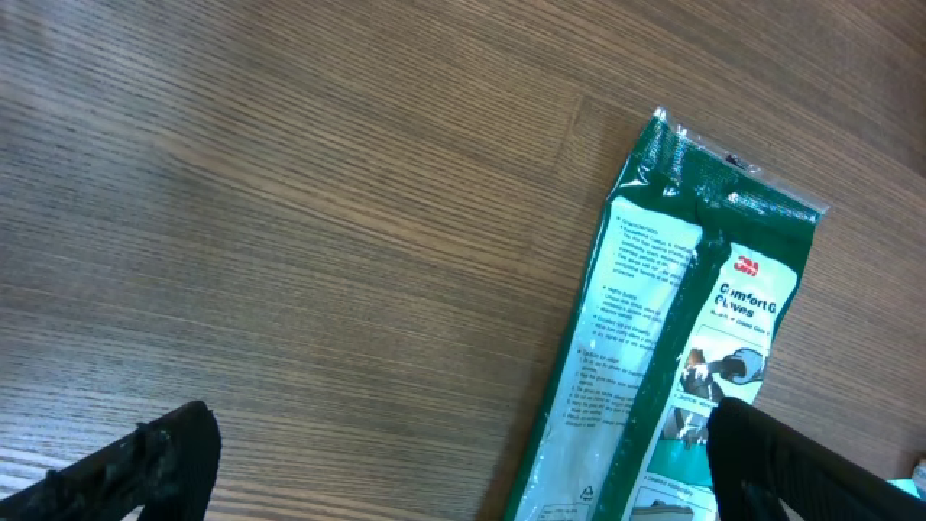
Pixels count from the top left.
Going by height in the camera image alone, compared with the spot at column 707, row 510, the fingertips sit higher.
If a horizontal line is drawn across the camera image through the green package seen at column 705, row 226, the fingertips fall below it.
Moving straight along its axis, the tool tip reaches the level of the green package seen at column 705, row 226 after 15.6 centimeters.
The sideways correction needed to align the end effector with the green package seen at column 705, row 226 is 12.7 centimeters to the right.
